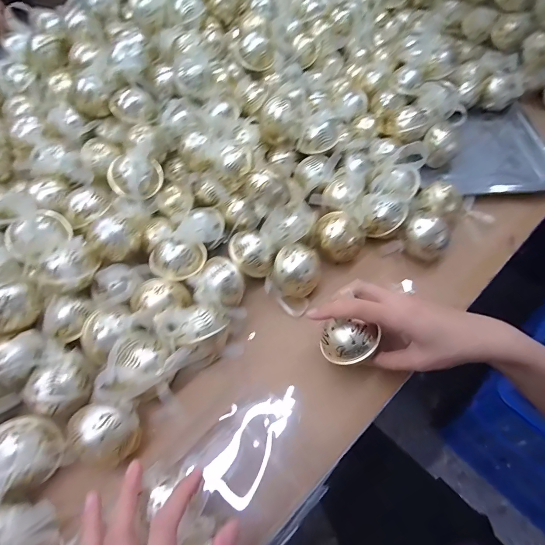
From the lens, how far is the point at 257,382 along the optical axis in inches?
15.22

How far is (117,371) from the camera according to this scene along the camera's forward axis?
1.041 feet

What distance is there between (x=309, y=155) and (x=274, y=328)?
0.799 feet

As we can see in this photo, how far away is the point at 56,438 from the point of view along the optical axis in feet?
1.024

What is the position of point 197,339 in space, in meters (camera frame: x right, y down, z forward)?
(-0.074, 0.066, 0.340)

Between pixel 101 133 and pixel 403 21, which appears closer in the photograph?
pixel 101 133

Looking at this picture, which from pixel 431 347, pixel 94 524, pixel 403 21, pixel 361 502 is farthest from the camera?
pixel 403 21

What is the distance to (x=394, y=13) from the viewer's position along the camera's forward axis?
74.0cm

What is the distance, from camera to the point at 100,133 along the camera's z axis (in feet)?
1.607

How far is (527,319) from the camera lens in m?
1.050

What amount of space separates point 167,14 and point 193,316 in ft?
1.525

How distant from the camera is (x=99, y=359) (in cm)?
35.1

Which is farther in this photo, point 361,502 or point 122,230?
point 361,502

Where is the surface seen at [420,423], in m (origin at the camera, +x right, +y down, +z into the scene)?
(0.452, 0.461, 1.062)

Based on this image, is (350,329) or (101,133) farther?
(101,133)

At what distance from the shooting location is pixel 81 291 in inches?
14.95

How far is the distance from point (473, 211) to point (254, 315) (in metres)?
0.326

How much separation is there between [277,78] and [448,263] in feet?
1.212

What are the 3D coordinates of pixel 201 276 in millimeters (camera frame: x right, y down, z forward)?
(-76, 4, 374)

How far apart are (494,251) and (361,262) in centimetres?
17.3

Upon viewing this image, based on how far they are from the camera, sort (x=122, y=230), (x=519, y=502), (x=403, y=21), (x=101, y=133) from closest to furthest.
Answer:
(x=122, y=230) → (x=101, y=133) → (x=403, y=21) → (x=519, y=502)

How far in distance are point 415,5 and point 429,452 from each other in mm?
1160

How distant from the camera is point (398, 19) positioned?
72.1 cm
